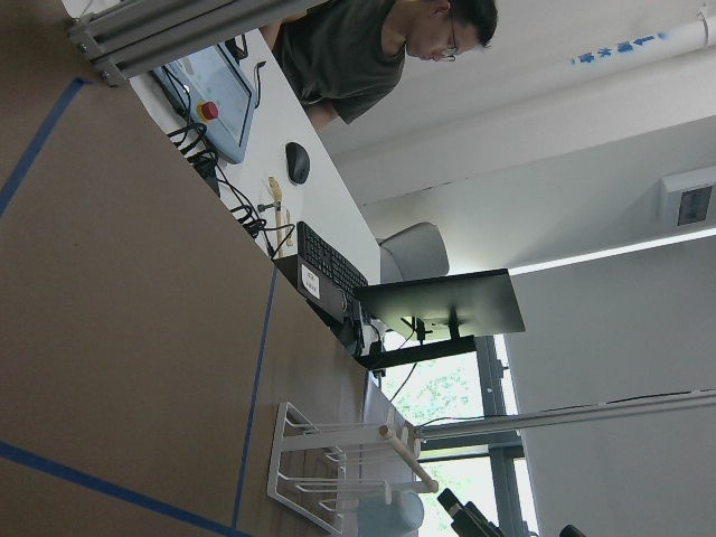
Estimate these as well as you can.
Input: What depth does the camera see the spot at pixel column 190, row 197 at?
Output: 26.1 in or so.
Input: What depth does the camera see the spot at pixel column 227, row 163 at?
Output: 38.6 in or so.
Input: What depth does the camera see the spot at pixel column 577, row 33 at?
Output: 98.5 in or so.
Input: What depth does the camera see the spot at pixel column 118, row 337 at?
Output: 19.8 in or so.
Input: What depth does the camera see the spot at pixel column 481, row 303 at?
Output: 45.0 in or so.
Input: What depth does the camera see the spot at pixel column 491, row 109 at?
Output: 97.4 in or so.
